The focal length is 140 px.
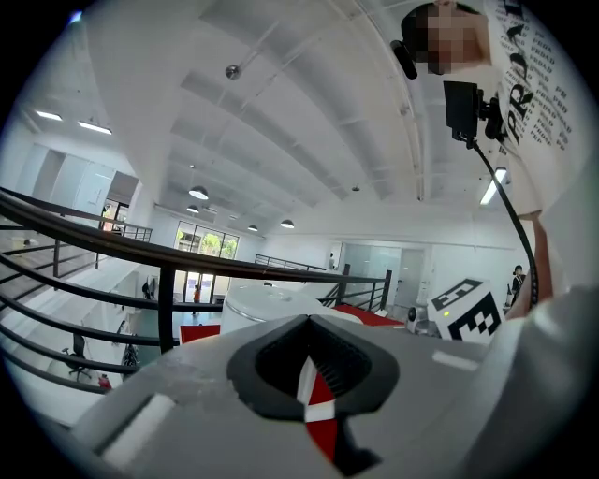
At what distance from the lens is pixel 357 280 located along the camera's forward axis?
1624mm

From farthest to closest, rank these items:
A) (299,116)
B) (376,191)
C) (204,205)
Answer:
(204,205) → (376,191) → (299,116)

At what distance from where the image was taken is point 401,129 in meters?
1.693

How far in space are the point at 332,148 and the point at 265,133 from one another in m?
1.495

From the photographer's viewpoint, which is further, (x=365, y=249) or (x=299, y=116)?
(x=365, y=249)

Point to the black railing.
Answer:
(168, 271)

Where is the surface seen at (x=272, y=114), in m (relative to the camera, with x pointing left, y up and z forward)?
(0.578, 2.476, 2.104)

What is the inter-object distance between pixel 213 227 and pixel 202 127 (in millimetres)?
4514

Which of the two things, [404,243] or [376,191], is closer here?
[376,191]

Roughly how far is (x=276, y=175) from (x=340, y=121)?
2.671 metres

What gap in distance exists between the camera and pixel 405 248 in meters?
4.702

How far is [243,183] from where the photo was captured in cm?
464.8

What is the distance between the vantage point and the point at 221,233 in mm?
6278

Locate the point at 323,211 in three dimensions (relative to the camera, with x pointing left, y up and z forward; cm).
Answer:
(-77.3, 121.1, 524.5)

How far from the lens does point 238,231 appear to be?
251.20 inches

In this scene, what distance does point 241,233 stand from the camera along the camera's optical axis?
654.9 centimetres

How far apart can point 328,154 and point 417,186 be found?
2.312 metres

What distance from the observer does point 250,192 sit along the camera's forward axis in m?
4.935
